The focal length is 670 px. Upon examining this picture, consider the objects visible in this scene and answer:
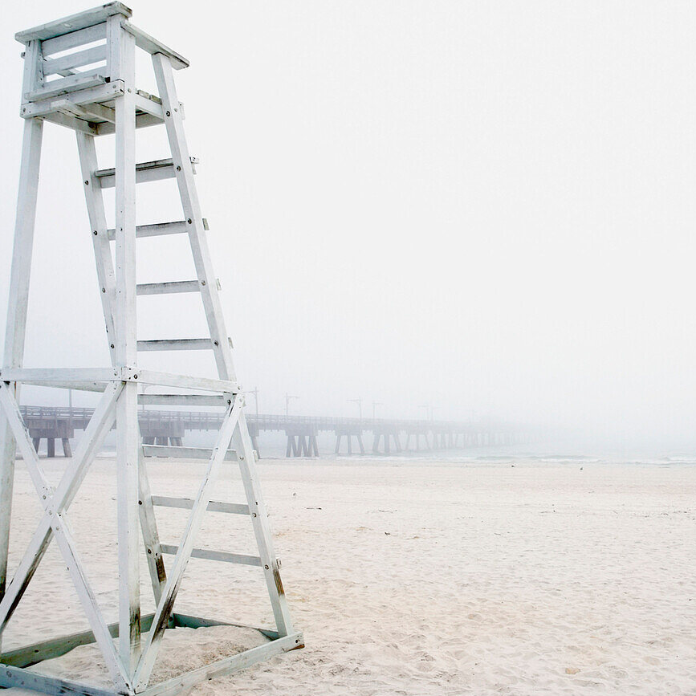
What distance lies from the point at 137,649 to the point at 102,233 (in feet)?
8.80

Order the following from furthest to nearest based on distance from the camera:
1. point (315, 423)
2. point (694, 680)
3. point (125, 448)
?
1. point (315, 423)
2. point (694, 680)
3. point (125, 448)

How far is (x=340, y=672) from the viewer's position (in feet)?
14.1

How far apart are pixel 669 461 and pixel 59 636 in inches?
1618

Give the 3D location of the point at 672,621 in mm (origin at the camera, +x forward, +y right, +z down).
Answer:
(5519, 2618, 2213)

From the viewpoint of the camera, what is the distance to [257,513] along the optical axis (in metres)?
4.48

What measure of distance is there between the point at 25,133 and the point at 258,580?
4920 millimetres

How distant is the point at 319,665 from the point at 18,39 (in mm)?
4442

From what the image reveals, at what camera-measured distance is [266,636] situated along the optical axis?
15.8 ft

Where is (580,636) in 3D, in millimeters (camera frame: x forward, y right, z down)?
(5113, 1740, 2171)

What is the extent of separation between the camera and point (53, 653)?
4.47m

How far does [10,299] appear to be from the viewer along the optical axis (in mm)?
4178

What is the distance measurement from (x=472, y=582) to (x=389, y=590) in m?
0.95

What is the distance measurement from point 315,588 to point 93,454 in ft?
11.2

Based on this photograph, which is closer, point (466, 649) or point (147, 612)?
point (466, 649)

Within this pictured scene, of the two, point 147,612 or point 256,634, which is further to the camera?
point 147,612

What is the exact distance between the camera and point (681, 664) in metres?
4.54

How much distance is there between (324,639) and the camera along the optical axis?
4.97 m

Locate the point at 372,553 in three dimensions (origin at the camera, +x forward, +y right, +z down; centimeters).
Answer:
(845, 30, 258)

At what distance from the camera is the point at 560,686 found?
413cm

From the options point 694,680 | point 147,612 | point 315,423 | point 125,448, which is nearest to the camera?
point 125,448

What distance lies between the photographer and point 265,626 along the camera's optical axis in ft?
17.6

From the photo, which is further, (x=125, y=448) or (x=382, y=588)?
(x=382, y=588)
